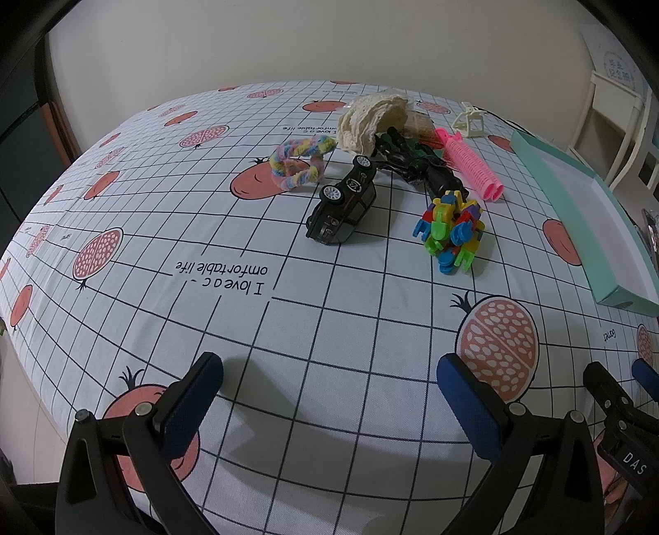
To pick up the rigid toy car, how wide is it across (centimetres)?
3.0 cm
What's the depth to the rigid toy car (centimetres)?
13.5 cm
